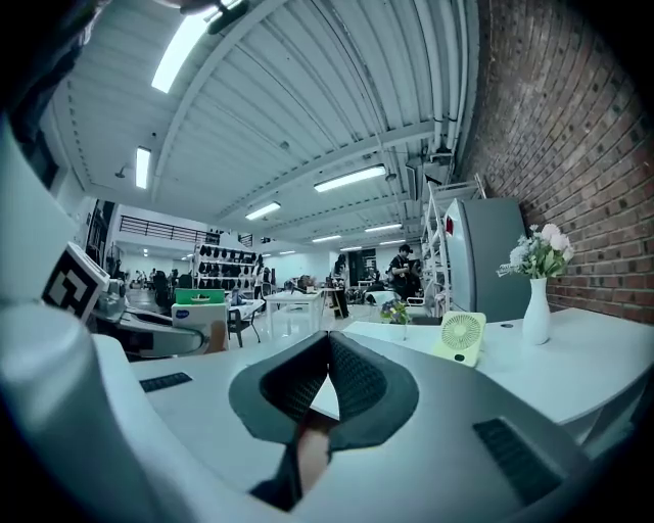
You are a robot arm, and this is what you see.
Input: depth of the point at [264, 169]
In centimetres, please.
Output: 241.1
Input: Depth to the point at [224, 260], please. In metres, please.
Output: 3.827
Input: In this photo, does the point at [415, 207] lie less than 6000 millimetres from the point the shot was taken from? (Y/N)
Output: Y
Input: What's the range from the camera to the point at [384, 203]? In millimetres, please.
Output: 3470
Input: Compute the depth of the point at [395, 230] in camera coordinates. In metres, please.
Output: 3.999
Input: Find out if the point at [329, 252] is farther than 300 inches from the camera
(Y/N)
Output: N
